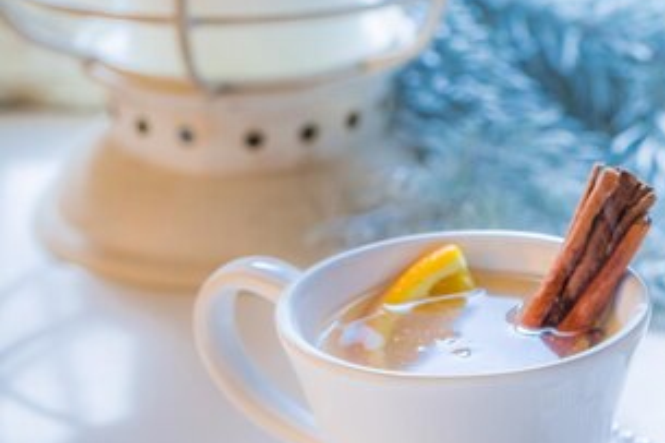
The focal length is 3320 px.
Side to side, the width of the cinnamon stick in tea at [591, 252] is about 2 cm.
